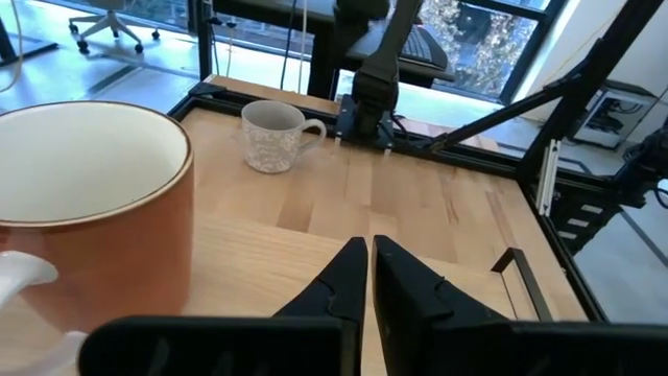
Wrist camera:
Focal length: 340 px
From where the picture was taken, point column 320, row 123 is about 68.2 cm away.
From the viewpoint of this photo, point column 466, row 74 is 357.0 cm away.
Along the camera's viewing axis, point column 449, row 300 is 6.3 cm out.
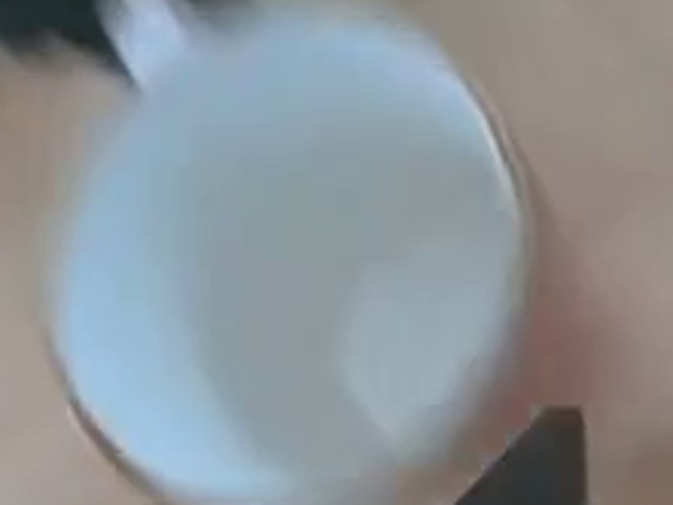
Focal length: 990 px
From where the picture was taken, point column 10, row 156 is about 56.1 cm away.
From the viewpoint of this photo, point column 628, row 436 is 25.0 cm away.
Along the camera's viewing axis, point column 601, row 339 is 26.0 cm out.
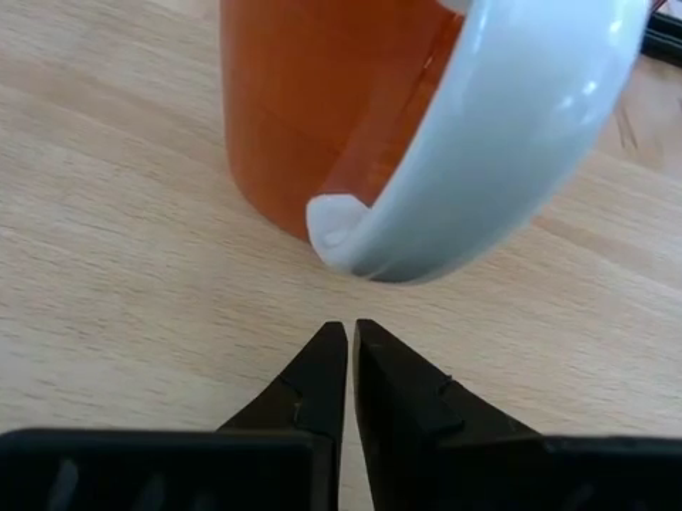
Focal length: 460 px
From where the picture was taken, point column 330, row 283 is about 13.9 cm away.
From the viewpoint of this photo, point column 164, row 371 is 11.1 cm away.
Along the camera's viewing axis, point column 252, row 149 is 11.8 cm out.
